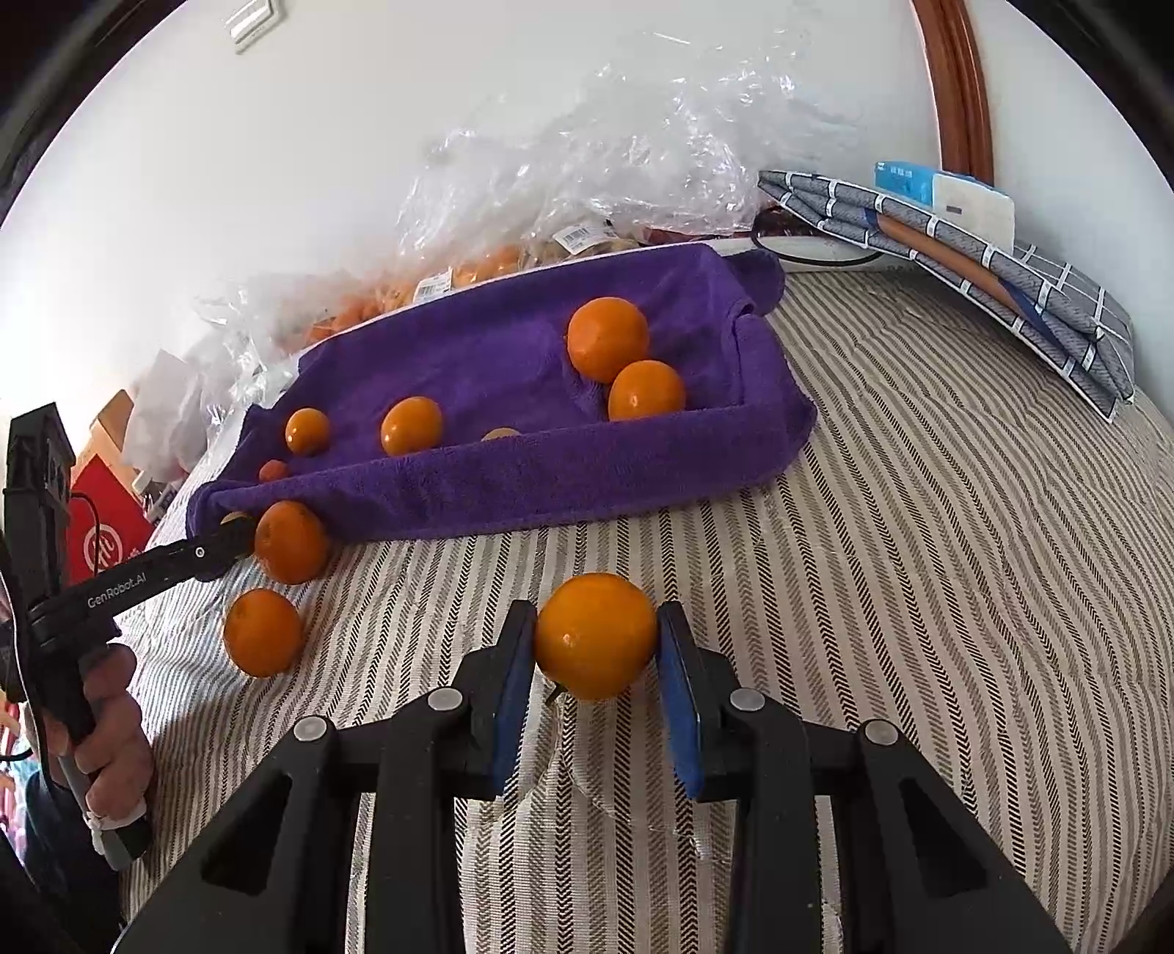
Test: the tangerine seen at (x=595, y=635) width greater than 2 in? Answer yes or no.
No
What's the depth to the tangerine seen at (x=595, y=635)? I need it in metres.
0.104 m
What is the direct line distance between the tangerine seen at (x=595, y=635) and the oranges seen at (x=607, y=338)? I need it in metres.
0.143 m
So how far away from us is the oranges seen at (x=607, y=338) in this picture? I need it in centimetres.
19.9 cm
